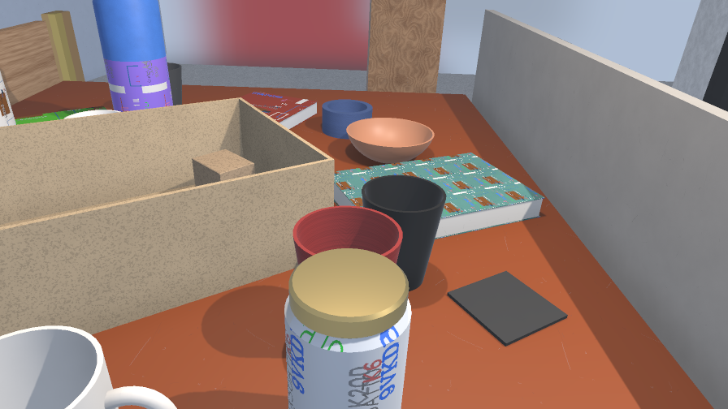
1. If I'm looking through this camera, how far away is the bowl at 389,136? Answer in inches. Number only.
34.8
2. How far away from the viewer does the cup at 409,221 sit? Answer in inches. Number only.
18.0
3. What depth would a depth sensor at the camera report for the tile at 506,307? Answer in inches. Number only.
19.3
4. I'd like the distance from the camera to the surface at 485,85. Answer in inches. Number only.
44.6
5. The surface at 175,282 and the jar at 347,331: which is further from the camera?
surface at 175,282
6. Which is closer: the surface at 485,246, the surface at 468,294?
surface at 468,294
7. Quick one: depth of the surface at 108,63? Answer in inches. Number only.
28.4
